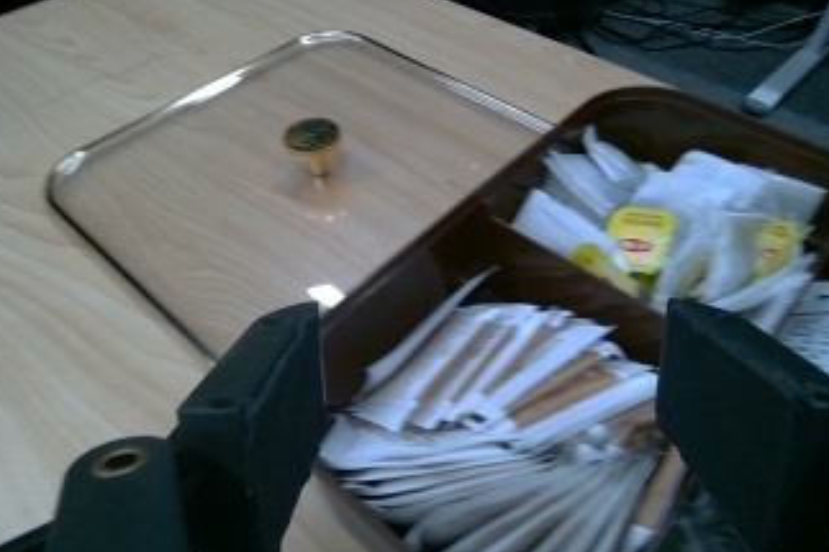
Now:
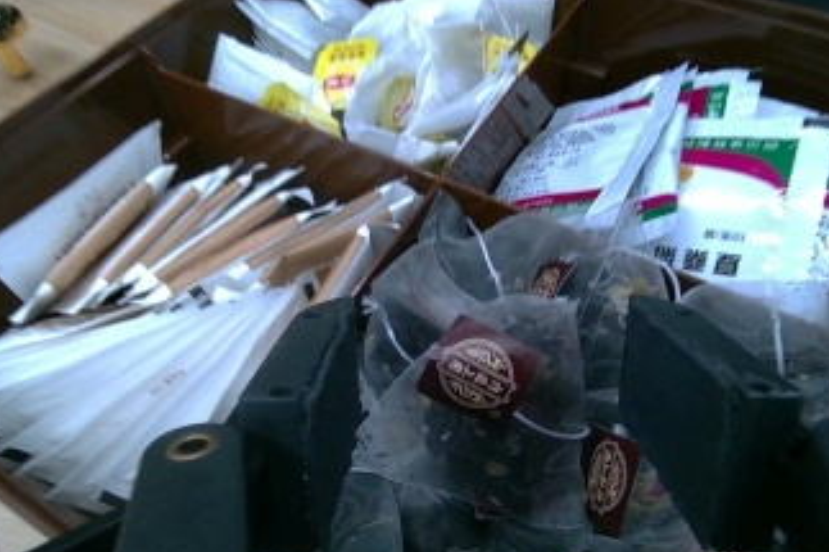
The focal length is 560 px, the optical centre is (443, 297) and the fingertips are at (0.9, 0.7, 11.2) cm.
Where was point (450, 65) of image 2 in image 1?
[740, 249]
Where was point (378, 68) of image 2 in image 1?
[686, 249]
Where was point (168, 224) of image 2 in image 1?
[495, 357]
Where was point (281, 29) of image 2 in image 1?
[583, 189]
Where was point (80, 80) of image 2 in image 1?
[440, 228]
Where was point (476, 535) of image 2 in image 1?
out of view
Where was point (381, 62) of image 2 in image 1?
[687, 244]
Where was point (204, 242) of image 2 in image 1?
[540, 385]
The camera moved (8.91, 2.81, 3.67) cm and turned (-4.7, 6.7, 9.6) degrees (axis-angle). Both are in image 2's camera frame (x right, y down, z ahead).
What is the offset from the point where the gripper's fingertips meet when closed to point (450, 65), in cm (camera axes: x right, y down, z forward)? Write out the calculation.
Match in image 1: (740, 249)
Lens distortion: small
With the camera's turn undone = (740, 249) rotated by (4.7, -6.7, -9.6) degrees = (649, 164)
Parallax in x = 649 - 450 = 199 px
Pixels from centre = 649 - 443 = 206 px
Depth = (focal length × move right - pixels from centre × move ahead) / parallax = (560 × 8.91 - 206 × 3.67) / 199 = (4989.6 - 756.02) / 199 = 4233.58 / 199 = 21.3 cm
Right of the camera = (x - centre x) × depth / focal length = (450 - 443) × 21.3 / 560 = 0.3 cm
Down from the camera = (y - centre y) × depth / focal length = (65 - 297) × 21.3 / 560 = -8.8 cm
From the fingertips = (right, down, depth) - fingertips = (0.3, -8.8, 21.3) - (0.9, 0.7, 11.2) = (-0.6, -9.5, 10.1) cm
Is that point where the fingertips would close? no
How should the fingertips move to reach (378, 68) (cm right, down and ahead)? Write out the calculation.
Match in image 1: (686, 249)
Lens distortion: small
With the camera's turn undone = (686, 249) rotated by (4.7, -6.7, -9.6) degrees = (600, 172)
Parallax in x = 600 - 378 = 222 px
Pixels from centre = 600 - 443 = 157 px
Depth = (focal length × move right - pixels from centre × move ahead) / parallax = (560 × 8.91 - 157 × 3.67) / 222 = (4989.6 - 576.19) / 222 = 4413.41 / 222 = 19.9 cm
Right of the camera = (x - centre x) × depth / focal length = (378 - 443) × 19.9 / 560 = -2.3 cm
Down from the camera = (y - centre y) × depth / focal length = (68 - 297) × 19.9 / 560 = -8.1 cm
From the fingertips = (right, down, depth) - fingertips = (-2.3, -8.1, 19.9) - (0.9, 0.7, 11.2) = (-3.2, -8.8, 8.7) cm
Is that point where the fingertips would close? no
